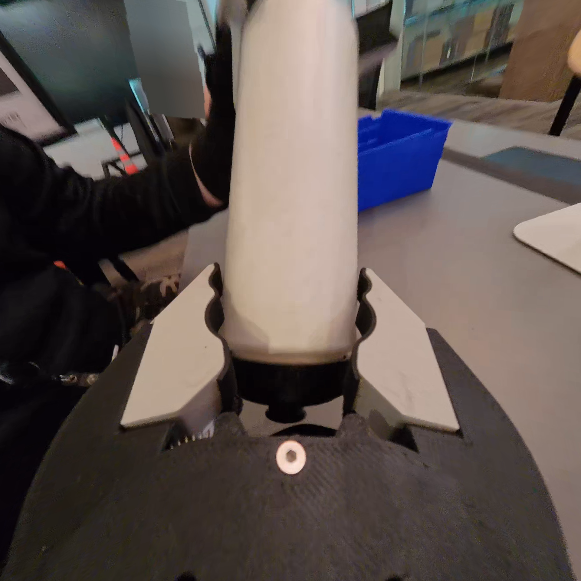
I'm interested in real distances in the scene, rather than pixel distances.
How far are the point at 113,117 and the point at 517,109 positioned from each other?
14.271ft

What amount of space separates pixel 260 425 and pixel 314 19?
278 millimetres

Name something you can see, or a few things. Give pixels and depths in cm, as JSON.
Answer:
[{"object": "black cap", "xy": [287, 383], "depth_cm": 10.4}, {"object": "blue bin", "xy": [399, 163], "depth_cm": 39.4}]

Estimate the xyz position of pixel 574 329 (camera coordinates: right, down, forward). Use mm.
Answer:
(254, 35, 218)

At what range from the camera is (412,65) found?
4.075 m

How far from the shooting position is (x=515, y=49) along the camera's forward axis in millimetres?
2368

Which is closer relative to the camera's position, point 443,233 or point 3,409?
point 3,409

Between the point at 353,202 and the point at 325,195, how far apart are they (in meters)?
0.018

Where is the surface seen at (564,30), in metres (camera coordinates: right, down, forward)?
(2.232, -2.116, 1.983)

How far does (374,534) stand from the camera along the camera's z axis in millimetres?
40

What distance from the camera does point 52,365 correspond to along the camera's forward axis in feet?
0.763

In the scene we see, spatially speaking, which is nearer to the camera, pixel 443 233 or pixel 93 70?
pixel 443 233

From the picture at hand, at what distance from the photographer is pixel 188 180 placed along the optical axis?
29.4 centimetres

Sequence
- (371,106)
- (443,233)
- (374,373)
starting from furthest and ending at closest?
1. (371,106)
2. (443,233)
3. (374,373)

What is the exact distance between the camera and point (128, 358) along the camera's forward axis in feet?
0.247

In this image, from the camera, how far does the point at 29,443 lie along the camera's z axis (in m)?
0.213

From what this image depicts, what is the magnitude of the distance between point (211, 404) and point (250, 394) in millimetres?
44

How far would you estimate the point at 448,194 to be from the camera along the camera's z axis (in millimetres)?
419
